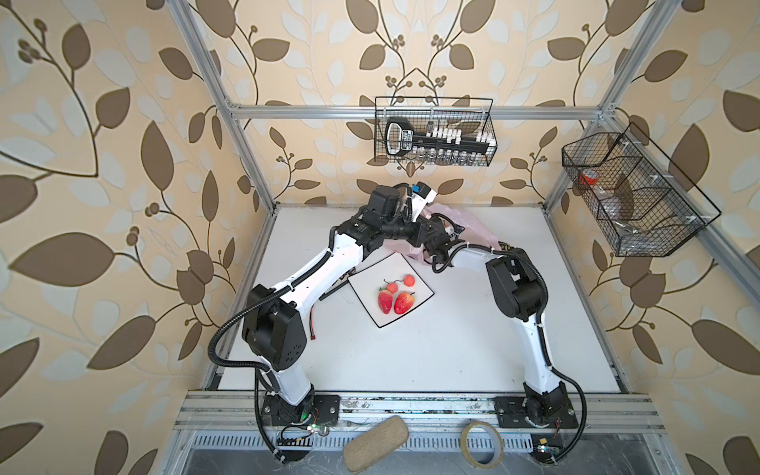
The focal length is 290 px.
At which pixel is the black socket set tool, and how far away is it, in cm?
(401, 138), 85.9 cm
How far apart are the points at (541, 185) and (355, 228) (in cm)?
92.2
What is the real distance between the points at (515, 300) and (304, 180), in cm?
91.2
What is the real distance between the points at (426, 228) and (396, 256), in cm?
38.8
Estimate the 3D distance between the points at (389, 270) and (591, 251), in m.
0.703
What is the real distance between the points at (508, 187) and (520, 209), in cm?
10.9
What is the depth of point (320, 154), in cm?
107.7
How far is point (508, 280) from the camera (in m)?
0.608
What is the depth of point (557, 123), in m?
0.980
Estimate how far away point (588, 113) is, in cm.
93.0
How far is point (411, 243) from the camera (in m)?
0.707
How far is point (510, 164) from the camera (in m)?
1.112
